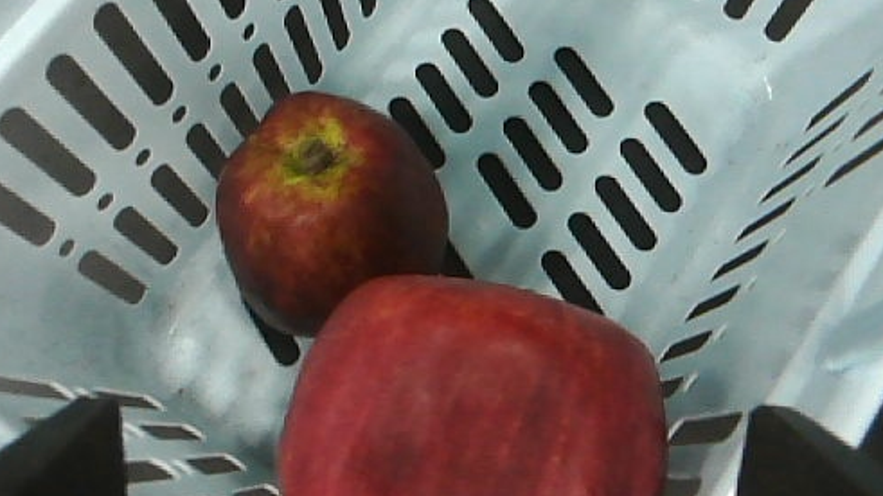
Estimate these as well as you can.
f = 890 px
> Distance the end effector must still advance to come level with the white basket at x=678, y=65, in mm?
around 247 mm
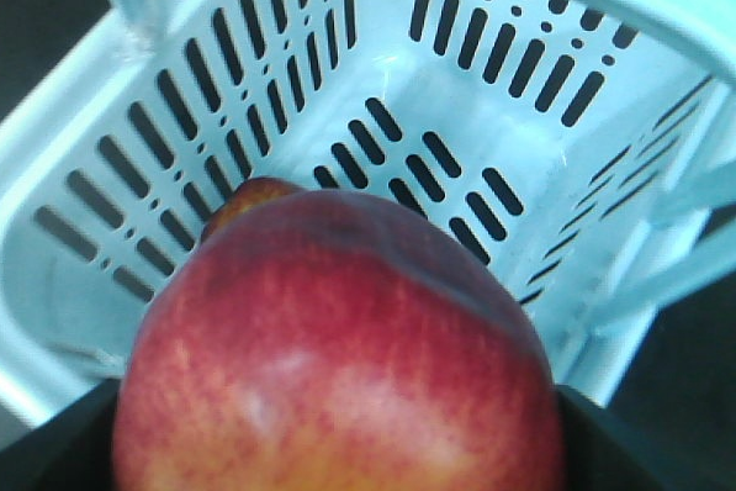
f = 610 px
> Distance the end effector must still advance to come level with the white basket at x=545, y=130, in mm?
around 261 mm
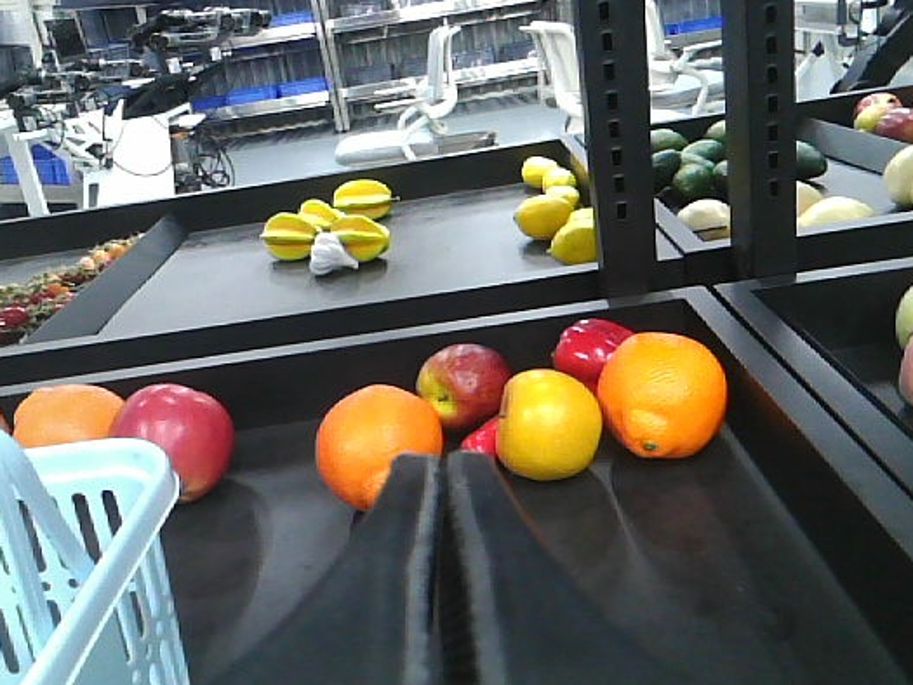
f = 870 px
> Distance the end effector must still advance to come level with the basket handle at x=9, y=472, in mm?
around 169 mm
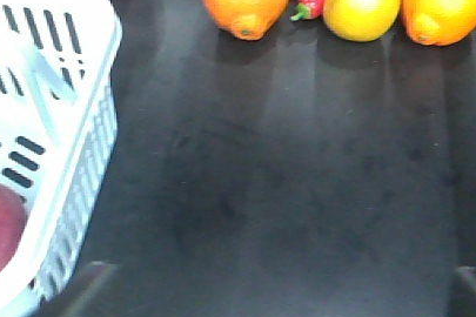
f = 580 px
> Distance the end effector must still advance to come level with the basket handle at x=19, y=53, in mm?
around 232 mm
